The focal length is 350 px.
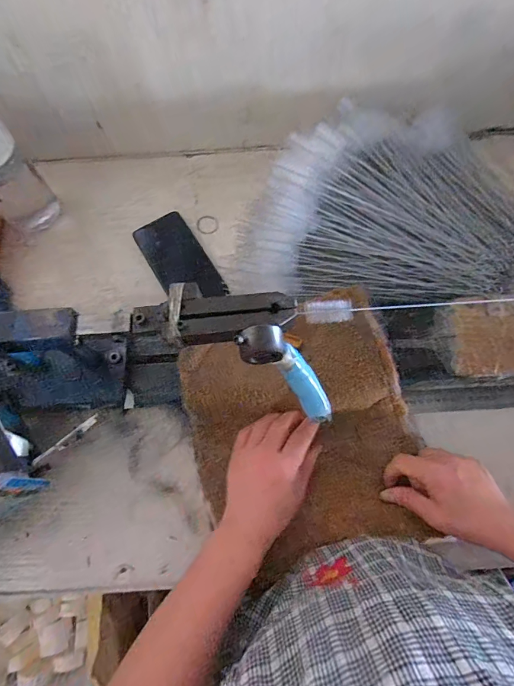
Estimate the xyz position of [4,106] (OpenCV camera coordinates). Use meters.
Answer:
(-0.348, -0.326, 0.483)

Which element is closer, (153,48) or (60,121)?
(153,48)

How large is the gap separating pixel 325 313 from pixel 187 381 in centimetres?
17.2

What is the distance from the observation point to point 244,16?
0.414m

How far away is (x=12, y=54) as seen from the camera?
0.439m

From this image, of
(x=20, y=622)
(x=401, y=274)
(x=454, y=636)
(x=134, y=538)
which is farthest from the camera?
(x=20, y=622)

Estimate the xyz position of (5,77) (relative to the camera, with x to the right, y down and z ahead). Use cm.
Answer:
(-32.8, -34.6, 45.7)

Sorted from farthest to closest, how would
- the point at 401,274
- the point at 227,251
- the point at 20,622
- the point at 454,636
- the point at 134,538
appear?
the point at 20,622, the point at 227,251, the point at 401,274, the point at 134,538, the point at 454,636

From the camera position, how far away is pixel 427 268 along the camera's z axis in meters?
0.446

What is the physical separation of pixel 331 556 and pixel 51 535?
12.22 inches

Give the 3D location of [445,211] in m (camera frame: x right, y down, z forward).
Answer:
(0.256, -0.179, 0.477)

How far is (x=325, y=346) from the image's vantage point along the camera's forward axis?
40.1 cm

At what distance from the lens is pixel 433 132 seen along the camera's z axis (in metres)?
0.501

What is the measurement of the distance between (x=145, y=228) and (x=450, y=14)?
1.557ft

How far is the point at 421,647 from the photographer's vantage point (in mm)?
210

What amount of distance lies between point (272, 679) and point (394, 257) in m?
0.427

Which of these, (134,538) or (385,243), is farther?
(385,243)

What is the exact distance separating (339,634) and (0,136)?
1.936 ft

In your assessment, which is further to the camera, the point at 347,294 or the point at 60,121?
the point at 60,121

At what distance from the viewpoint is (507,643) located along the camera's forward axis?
0.705ft

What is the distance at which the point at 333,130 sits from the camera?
18.02 inches

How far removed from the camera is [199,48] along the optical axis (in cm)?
44.0

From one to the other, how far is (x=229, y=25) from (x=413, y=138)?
0.279 m
